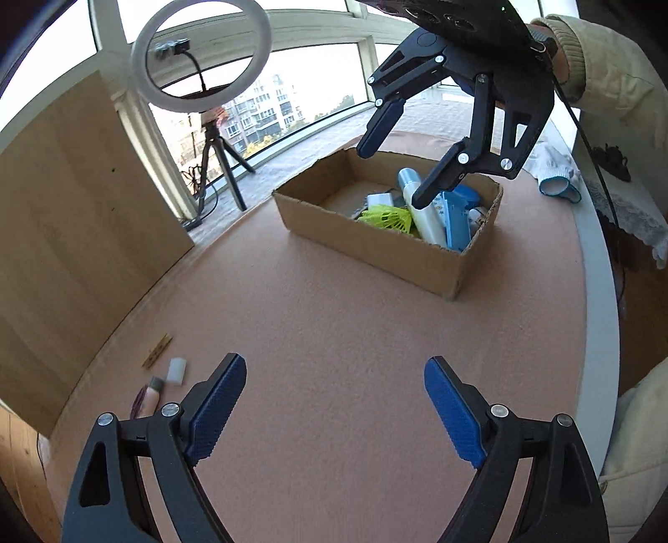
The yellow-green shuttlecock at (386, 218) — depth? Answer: Its depth is about 0.267 m.
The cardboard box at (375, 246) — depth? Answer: Its depth is about 0.248 m.
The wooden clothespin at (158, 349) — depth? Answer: Its depth is about 0.263 m.
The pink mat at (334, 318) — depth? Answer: Its depth is about 0.252 m.
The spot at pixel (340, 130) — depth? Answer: Its depth is about 0.697 m.
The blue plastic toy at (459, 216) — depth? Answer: Its depth is about 0.240 m.
